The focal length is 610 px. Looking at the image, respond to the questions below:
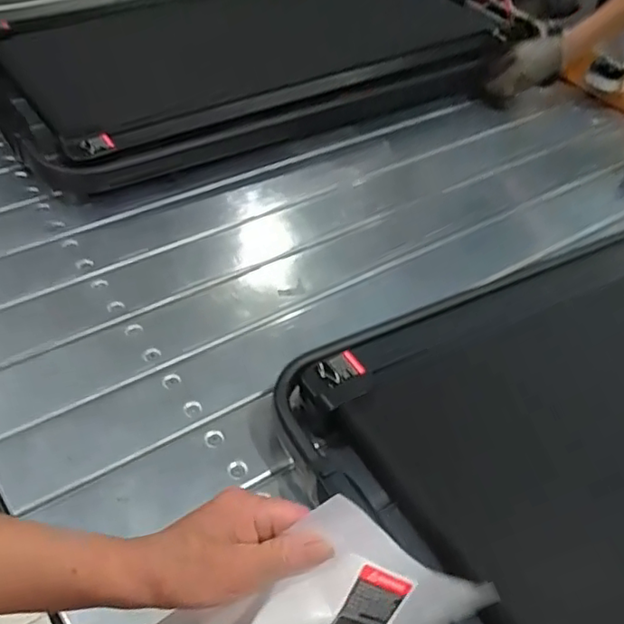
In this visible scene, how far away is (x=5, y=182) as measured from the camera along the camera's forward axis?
40.34 inches

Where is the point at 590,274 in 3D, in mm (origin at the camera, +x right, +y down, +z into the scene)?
(372, -40, 875)

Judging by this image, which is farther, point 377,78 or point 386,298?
point 377,78

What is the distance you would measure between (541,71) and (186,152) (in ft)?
2.574

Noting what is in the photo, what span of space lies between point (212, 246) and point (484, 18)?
1.014 metres

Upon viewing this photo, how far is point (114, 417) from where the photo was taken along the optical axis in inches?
27.16

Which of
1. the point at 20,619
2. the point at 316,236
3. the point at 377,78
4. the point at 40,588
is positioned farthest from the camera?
the point at 377,78

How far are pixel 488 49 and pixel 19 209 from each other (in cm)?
98.5

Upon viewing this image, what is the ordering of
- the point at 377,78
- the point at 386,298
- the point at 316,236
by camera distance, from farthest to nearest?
the point at 377,78 → the point at 316,236 → the point at 386,298

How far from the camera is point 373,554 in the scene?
0.329 meters

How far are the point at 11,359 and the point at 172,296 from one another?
231 millimetres

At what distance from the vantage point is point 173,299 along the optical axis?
2.832 ft

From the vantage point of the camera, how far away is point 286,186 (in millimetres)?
1093

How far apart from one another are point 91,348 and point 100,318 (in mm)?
52

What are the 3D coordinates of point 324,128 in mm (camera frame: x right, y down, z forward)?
(15, -322, 1207)

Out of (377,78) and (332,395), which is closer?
(332,395)

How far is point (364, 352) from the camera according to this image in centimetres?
73.1

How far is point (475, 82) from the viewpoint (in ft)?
4.638

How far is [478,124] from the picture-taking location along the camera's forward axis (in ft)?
4.525

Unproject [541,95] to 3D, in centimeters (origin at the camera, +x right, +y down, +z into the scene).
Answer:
(50.4, -46.2, 151.8)

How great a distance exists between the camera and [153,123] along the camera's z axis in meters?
1.064

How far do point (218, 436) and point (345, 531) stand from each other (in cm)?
39.4

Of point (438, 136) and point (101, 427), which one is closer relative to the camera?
point (101, 427)
